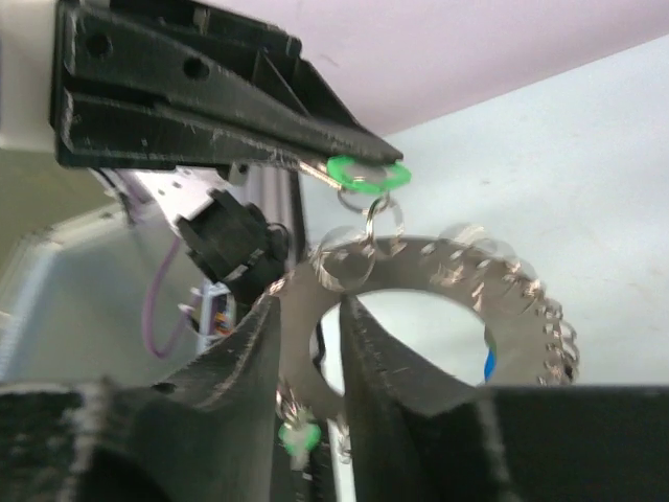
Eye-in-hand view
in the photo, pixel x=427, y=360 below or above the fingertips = below
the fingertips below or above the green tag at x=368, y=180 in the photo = below
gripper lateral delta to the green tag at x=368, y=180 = 21 mm right
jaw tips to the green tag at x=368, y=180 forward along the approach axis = 43 mm
